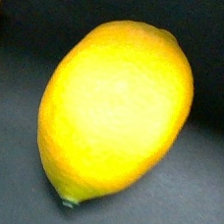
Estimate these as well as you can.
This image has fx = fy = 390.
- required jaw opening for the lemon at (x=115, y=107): 0.079 m.
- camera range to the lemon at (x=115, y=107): 0.152 m.
